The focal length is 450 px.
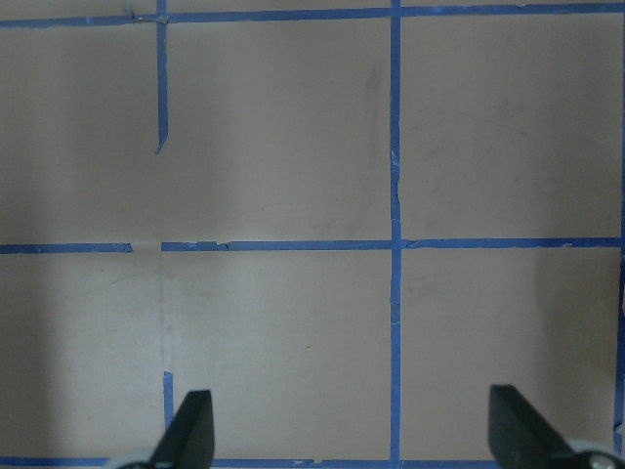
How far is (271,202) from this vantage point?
476 mm

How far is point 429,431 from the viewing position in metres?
0.486

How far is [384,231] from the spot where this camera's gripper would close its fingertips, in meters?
0.326

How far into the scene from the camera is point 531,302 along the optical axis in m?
0.474

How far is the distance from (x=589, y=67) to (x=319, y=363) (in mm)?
412

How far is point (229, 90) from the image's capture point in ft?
1.545

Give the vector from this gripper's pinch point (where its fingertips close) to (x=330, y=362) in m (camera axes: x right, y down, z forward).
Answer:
(0.005, 0.079, 0.325)

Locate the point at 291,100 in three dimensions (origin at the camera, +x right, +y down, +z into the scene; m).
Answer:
(-0.024, -0.139, 0.469)

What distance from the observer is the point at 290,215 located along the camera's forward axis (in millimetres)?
477

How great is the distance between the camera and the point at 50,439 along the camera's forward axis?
501mm

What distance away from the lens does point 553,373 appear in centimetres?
47.8

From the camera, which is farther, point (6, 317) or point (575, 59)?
point (6, 317)

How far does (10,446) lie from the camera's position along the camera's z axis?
50.4 cm

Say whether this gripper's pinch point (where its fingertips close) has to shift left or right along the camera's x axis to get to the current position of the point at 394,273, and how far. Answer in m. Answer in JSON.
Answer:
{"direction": "right", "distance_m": 0.072}

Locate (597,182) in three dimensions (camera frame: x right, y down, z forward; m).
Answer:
(0.290, -0.054, 0.465)

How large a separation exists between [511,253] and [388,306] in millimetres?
139

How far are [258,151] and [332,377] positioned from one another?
0.826ft

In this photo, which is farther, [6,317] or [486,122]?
[6,317]

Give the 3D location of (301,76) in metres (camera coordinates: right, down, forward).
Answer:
(-0.014, -0.162, 0.468)

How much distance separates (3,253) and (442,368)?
489 mm

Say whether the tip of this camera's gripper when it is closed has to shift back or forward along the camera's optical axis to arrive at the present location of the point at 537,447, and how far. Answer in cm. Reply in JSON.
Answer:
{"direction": "back", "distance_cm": 4.8}

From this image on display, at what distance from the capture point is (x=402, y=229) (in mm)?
474

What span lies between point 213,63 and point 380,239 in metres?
0.251

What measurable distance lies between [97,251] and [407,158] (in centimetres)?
34.3
